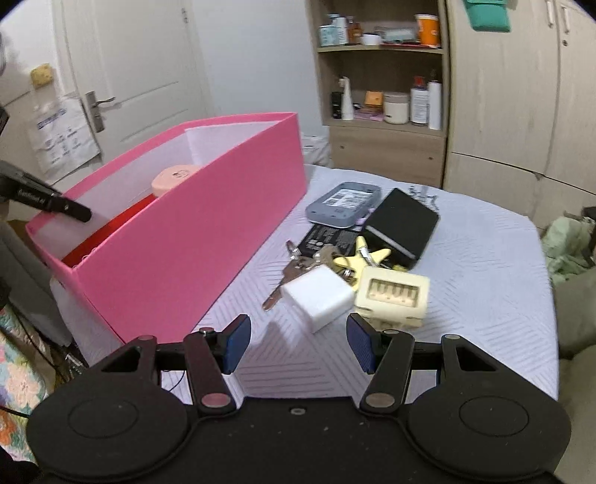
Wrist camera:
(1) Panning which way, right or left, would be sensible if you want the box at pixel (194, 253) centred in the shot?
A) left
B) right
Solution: A
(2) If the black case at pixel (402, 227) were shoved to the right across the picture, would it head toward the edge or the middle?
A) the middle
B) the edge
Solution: B
